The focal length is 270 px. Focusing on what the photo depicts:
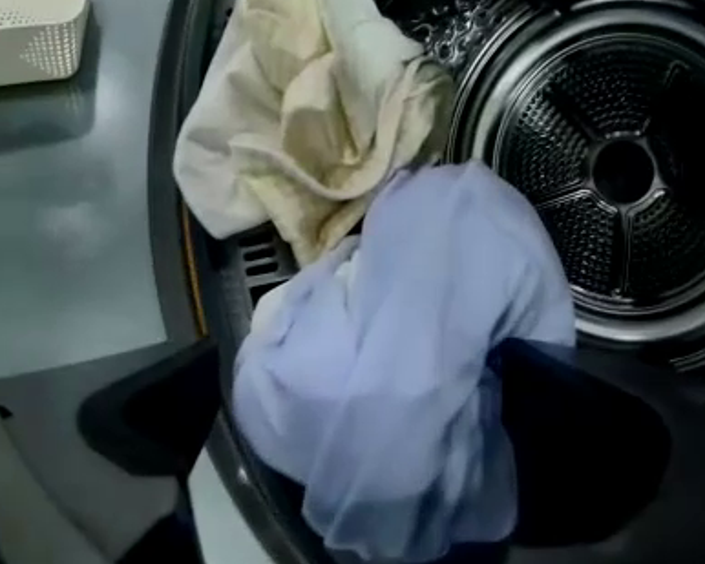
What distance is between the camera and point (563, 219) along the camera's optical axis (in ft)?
1.17

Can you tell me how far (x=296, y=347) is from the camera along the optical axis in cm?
8.5

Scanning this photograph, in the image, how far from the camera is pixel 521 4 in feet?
0.74

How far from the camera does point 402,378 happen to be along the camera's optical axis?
2.85 inches

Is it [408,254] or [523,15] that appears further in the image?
[523,15]

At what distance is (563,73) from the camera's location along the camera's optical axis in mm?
276

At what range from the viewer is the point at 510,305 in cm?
7.4

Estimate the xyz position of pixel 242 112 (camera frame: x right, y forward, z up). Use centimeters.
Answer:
(-5.1, 10.3, 7.4)

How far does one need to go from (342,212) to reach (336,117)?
4.1 cm

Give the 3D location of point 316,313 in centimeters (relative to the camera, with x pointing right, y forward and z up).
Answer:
(-1.1, 9.0, -1.0)

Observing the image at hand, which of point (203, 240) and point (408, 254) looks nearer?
point (408, 254)

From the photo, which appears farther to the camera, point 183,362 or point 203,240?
point 203,240

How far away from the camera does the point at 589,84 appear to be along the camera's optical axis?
262mm

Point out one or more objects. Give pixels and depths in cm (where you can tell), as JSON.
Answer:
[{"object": "ribbed steel drum", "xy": [623, 165]}, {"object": "blue cloth", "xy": [395, 376], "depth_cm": 7.3}, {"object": "cream cloth", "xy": [302, 101], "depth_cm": 9.2}]

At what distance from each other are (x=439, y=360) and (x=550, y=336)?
0.123 ft

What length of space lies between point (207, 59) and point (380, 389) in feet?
0.58

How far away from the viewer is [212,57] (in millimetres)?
110

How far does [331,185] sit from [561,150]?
0.42m
